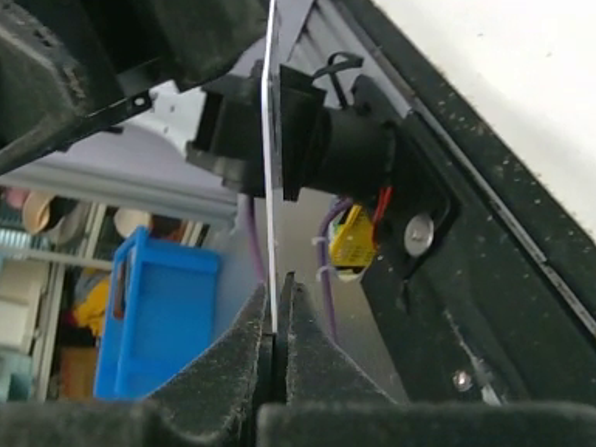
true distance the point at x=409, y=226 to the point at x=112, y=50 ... 248 mm
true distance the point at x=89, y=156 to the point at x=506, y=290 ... 542 mm
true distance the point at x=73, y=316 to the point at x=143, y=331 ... 1925 mm
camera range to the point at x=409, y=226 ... 414 mm
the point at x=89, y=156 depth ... 719 mm
